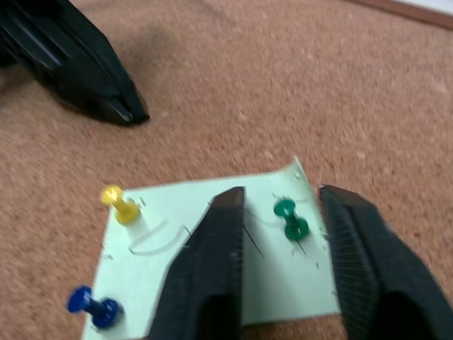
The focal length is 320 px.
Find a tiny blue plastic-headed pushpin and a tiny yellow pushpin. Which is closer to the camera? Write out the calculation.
Tiny blue plastic-headed pushpin: at (106, 312), depth ≈ 8.4 cm
Tiny yellow pushpin: at (128, 211), depth ≈ 10.4 cm
Compare the depths: 8.4 < 10.4
Closer to the camera: tiny blue plastic-headed pushpin
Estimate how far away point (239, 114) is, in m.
0.14
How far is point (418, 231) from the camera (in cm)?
10.1
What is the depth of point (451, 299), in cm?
8.7
